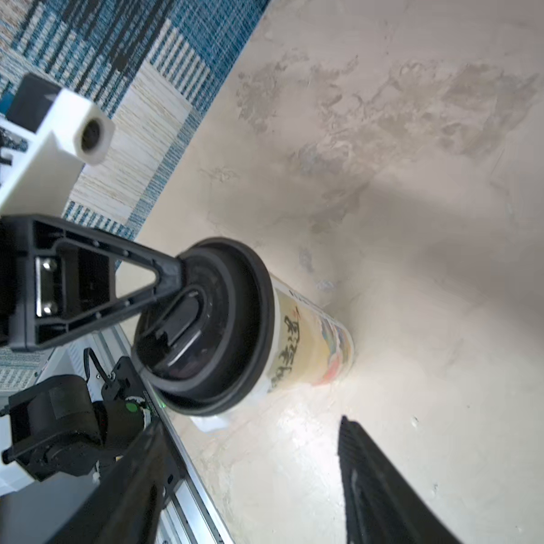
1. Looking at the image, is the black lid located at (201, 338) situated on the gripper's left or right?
left
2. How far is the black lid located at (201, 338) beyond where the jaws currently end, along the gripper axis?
6 cm
